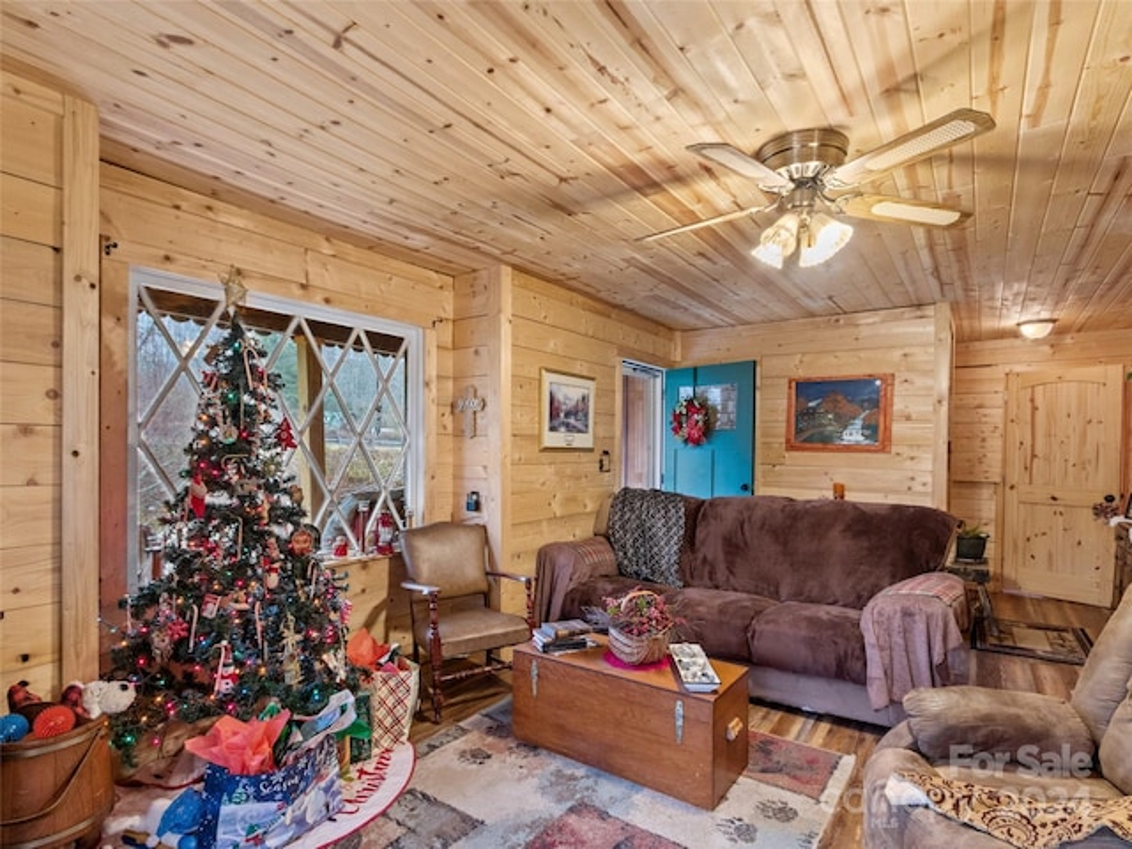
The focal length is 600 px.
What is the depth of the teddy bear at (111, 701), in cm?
188.3
